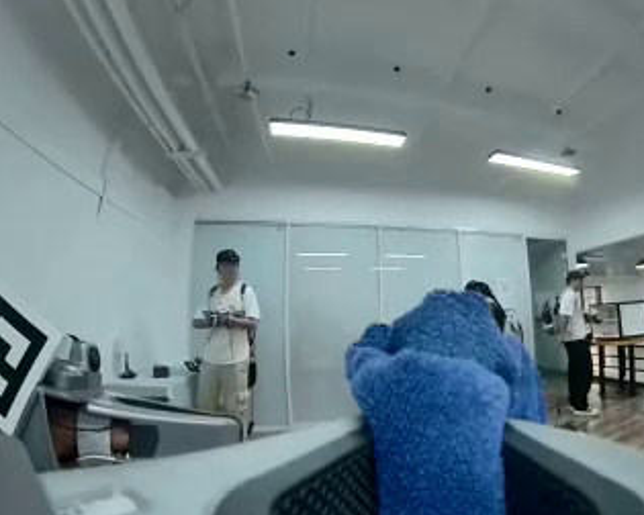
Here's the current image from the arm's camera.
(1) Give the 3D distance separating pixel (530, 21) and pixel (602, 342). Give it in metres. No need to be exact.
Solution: 3.36 m.
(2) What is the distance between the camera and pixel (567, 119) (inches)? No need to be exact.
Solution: 107 in.
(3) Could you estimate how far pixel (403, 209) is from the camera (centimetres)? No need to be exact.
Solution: 355 cm.
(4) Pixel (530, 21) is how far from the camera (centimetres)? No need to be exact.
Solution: 176 cm.
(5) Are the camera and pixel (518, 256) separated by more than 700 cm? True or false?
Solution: False.
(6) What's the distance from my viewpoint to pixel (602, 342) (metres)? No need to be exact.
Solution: 2.31 m.
